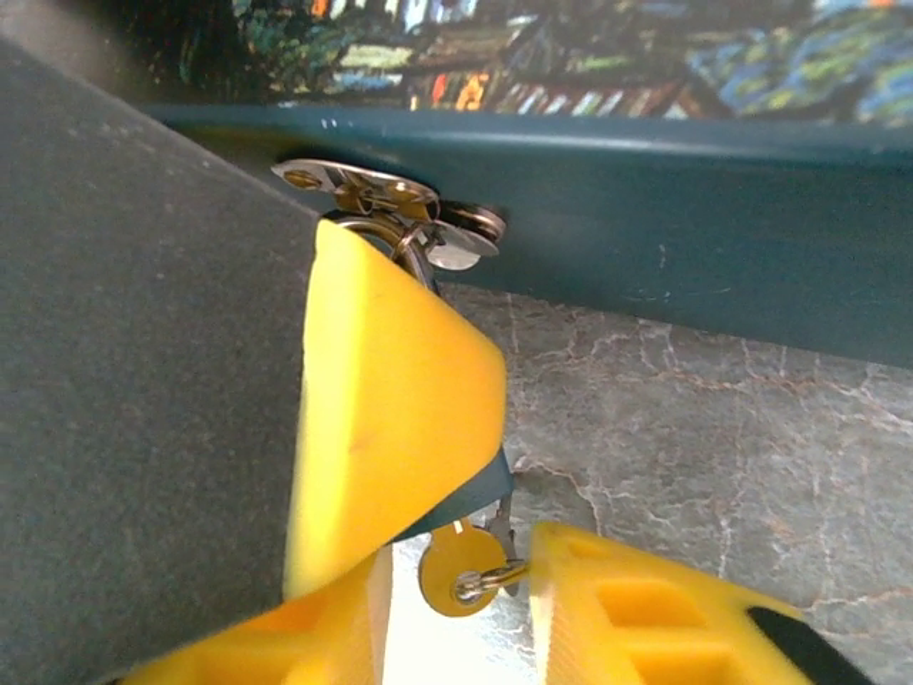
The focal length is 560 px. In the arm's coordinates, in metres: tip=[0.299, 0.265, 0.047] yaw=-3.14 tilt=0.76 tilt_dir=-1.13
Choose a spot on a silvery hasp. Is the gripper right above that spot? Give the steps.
Silvery hasp: at (378, 189)
Going straight down, the gripper lands at: (464, 547)
Gap right in the picture ≈ 0.003 m
Gap up in the picture ≈ 0.048 m
Picture right, in the arm's axes = (cos(yaw), sin(yaw)) = (cos(-3.14), sin(-3.14)) = (-1.000, -0.002)
Picture up, in the arm's axes = (-sin(yaw), cos(yaw)) = (0.002, -1.000)
Move = gap right * picture right + gap up * picture up = 0.003 * (-1.000, -0.002) + 0.048 * (0.002, -1.000) = (-0.003, -0.048) m
New position = tip + move = (0.299, 0.265) + (-0.003, -0.048) = (0.296, 0.217) m
Distance to move = sqrt((-0.003)^2 + (-0.048)^2) = 0.048 m
Lined up (within 0.02 m)? 0.048 >= 0.02, so no
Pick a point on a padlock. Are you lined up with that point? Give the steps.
Padlock: at (478, 493)
Going straight down, the gripper lands at: (464, 547)
Gap right in the picture ≈ 0.008 m
Gap up in the picture ≈ 0.010 m
Picture right, in the arm's axes = (cos(yaw), sin(yaw)) = (cos(-3.14), sin(-3.14)) = (-1.000, -0.002)
Picture up, in the arm's axes = (-sin(yaw), cos(yaw)) = (0.002, -1.000)
Move = gap right * picture right + gap up * picture up = 0.008 * (-1.000, -0.002) + 0.010 * (0.002, -1.000) = (-0.008, -0.010) m
New position = tip + move = (0.299, 0.265) + (-0.008, -0.010) = (0.291, 0.255) m
Distance to move = sqrt((-0.008)^2 + (-0.010)^2) = 0.013 m
Lined up (within 0.02 m)? 0.013 < 0.02, so yes
